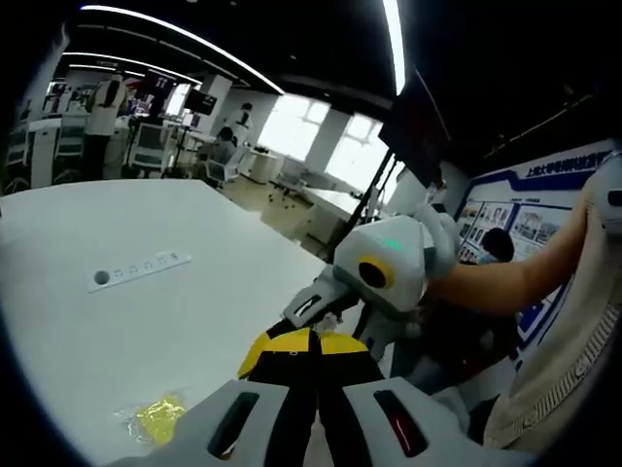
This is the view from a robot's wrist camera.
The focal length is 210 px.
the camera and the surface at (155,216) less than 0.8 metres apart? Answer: Yes.
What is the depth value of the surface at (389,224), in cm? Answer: 14 centimetres.
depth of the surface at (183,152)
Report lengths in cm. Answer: 365 centimetres.
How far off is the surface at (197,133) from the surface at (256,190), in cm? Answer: 180 centimetres.
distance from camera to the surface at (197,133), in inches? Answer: 114 inches.
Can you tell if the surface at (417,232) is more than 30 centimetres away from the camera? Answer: No.
